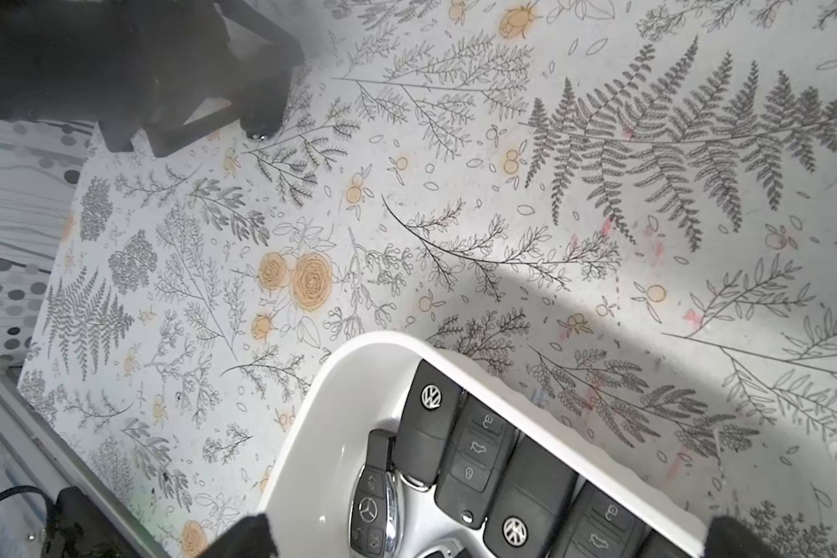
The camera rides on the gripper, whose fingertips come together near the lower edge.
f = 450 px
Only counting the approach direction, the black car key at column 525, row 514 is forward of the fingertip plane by 3.5 inches.
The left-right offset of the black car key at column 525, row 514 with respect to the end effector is 0.7 inches to the right.
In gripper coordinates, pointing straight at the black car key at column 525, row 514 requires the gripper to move down.
